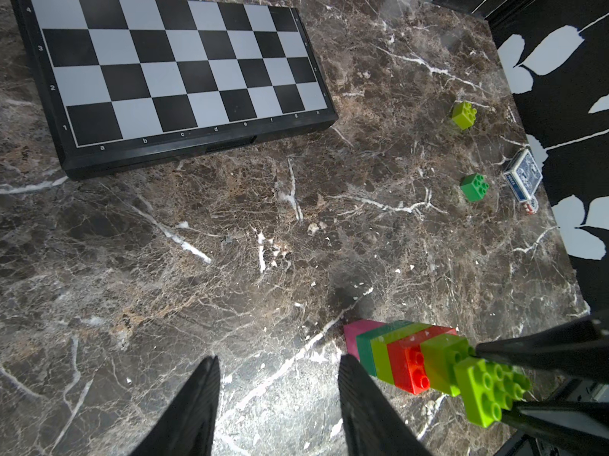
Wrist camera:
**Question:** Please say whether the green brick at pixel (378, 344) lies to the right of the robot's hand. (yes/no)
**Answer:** Yes.

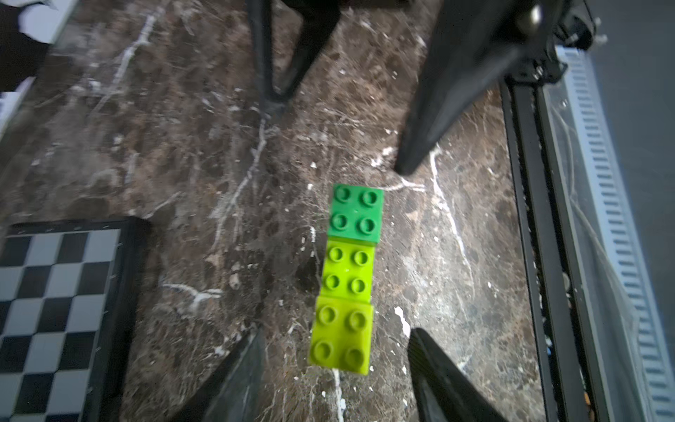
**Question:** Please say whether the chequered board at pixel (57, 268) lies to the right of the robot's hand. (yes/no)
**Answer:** No.

